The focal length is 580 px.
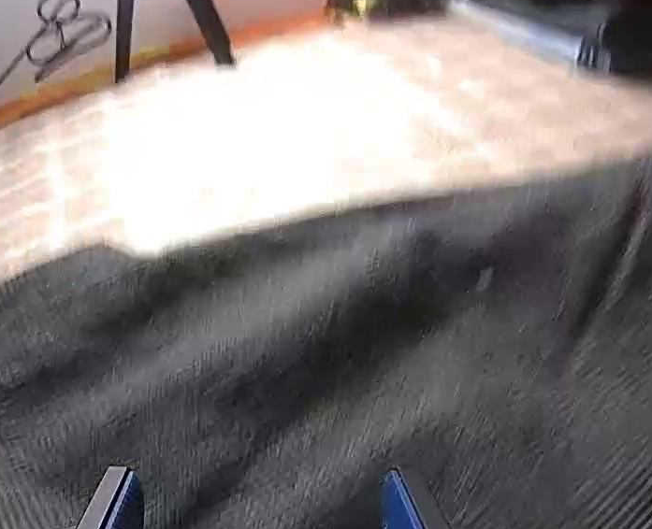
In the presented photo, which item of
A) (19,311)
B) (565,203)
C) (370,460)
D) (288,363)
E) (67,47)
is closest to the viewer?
(370,460)

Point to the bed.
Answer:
(274, 121)

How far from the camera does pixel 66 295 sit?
0.199 metres

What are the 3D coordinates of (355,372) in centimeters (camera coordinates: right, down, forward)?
(0.9, 3.1, 16.7)

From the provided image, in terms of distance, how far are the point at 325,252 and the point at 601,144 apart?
214mm

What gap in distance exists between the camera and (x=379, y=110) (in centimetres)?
36.1

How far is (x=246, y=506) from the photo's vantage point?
0.451ft

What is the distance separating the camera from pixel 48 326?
19.1 cm

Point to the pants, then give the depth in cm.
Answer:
(368,364), 16.9 cm

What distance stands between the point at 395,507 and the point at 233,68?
1.319 ft

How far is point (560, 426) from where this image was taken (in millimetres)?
150

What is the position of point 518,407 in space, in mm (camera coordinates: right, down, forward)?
(56, 39, 156)

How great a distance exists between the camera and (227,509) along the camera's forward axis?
0.137 meters

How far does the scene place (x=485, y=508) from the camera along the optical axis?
0.134m

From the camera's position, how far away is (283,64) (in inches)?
17.15

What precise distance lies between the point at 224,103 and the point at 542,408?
30.8 cm

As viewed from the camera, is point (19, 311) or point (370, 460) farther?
point (19, 311)

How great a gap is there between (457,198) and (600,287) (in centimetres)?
6.9

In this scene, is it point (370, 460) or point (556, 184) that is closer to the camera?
point (370, 460)
